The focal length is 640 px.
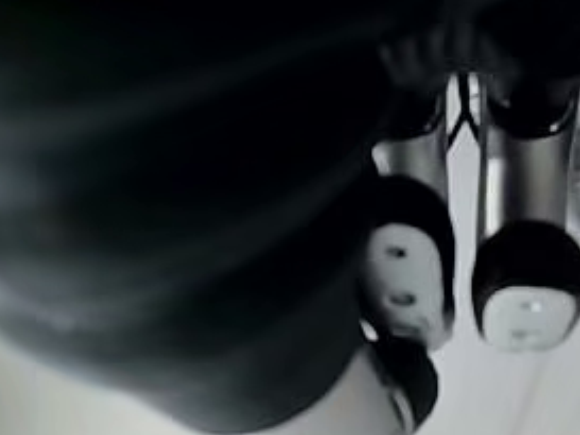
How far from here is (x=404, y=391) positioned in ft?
0.378

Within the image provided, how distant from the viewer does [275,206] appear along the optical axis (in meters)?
0.065

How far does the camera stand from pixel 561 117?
4.74 inches

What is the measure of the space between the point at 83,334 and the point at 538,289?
0.074 meters

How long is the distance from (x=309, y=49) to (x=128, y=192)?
0.020 metres

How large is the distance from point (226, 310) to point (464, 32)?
0.040 metres

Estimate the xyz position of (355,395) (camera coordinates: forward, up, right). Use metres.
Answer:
(0.088, -0.025, 0.009)

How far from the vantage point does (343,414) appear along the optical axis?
0.087m

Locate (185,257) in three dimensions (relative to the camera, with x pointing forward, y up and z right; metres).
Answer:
(0.064, -0.004, -0.009)

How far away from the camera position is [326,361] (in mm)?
79

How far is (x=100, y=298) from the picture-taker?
0.212ft

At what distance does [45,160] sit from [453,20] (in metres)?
0.042

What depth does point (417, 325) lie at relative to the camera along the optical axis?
0.388ft

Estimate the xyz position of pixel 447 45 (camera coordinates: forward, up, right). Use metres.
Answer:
(0.074, 0.019, 0.017)

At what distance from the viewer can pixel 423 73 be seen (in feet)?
0.253

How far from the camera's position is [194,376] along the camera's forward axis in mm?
72
